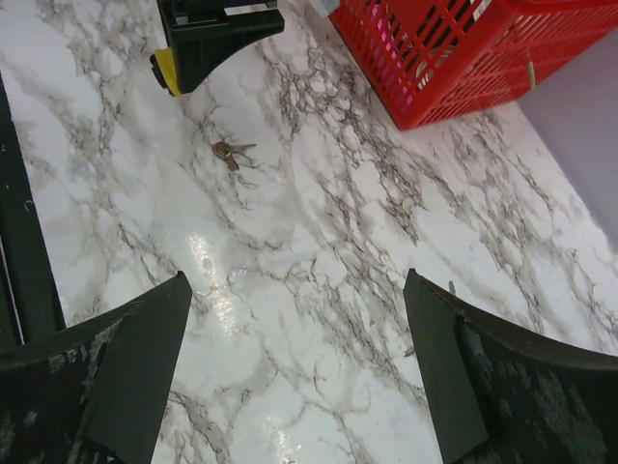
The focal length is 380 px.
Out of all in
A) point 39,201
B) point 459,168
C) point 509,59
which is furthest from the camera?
point 459,168

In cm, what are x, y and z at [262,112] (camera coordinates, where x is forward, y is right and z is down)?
(48.3, -6.3, -15.5)

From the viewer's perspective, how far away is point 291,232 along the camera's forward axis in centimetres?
42.9

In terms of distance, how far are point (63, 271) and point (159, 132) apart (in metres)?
0.181

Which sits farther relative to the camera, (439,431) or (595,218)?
(595,218)

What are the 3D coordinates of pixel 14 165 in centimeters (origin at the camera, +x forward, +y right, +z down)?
(37.5, -29.8, -6.8)

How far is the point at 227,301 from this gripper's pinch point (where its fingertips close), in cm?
24.8

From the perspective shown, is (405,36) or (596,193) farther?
(596,193)

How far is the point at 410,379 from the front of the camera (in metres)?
0.401

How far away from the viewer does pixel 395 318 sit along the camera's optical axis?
16.69 inches

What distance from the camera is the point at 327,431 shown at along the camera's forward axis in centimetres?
35.8

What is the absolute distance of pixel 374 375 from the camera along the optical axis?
0.392m

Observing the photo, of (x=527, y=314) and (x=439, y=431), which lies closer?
(x=439, y=431)

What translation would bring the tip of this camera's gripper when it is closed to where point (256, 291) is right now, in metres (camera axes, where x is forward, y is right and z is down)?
(0.243, -0.051, 0.040)

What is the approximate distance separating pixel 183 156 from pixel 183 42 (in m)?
0.133

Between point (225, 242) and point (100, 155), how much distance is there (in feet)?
0.534

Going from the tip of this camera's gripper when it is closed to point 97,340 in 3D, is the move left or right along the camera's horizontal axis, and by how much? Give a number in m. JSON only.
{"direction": "left", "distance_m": 0.043}

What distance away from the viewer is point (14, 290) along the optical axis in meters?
0.334

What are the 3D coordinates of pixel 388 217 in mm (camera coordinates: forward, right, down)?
(475, 96, -21)

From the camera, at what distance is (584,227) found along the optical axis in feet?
1.869

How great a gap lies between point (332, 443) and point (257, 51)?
1.601 feet

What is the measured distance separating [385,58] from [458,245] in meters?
0.263

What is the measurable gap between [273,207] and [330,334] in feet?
0.508

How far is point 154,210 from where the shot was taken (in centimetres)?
39.5

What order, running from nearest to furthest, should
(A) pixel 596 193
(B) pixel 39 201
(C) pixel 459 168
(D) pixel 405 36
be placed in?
1. (B) pixel 39 201
2. (D) pixel 405 36
3. (C) pixel 459 168
4. (A) pixel 596 193

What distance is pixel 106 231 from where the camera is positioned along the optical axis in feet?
1.224

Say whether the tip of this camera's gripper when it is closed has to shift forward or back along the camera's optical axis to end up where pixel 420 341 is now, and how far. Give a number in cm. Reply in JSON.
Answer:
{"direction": "back", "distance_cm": 2.0}
